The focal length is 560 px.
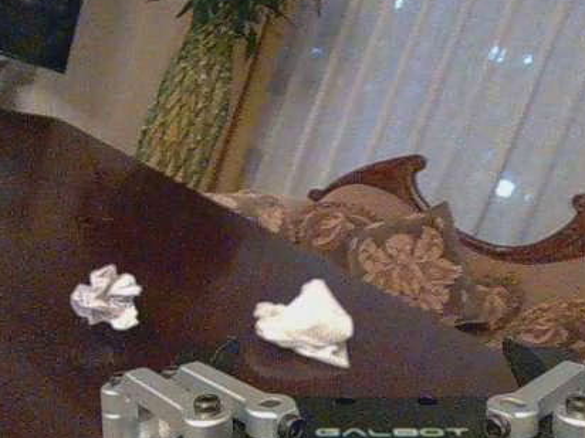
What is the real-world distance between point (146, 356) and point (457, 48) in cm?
239.3

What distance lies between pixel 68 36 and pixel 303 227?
1385 millimetres

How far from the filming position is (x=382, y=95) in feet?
8.64

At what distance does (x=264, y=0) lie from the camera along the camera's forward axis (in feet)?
7.00

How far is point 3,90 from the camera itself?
2707 mm

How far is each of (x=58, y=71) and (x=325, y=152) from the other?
1242 mm

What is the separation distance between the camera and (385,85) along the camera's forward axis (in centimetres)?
262.3

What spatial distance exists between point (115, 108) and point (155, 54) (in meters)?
0.36

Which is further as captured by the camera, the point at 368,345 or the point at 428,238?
the point at 428,238

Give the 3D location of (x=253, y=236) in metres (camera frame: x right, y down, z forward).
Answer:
(-0.045, 0.020, 0.675)

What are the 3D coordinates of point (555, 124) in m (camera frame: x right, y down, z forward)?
(1.093, -0.396, 2.207)

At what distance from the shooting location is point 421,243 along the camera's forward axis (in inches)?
61.27

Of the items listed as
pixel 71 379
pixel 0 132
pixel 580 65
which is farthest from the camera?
pixel 580 65

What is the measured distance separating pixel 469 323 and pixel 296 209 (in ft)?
2.29

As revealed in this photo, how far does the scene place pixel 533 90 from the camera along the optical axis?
7.395 ft

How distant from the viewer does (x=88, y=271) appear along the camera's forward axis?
443 mm

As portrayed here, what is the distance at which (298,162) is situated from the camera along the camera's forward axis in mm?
2875

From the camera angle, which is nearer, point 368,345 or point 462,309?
point 368,345

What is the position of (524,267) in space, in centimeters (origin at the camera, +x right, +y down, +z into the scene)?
(73.9, 15.4, 170.3)

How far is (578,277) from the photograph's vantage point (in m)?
1.60

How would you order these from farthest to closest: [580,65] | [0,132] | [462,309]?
[580,65], [462,309], [0,132]

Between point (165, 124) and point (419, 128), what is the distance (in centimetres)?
112.7

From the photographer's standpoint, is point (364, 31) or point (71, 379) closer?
point (71, 379)
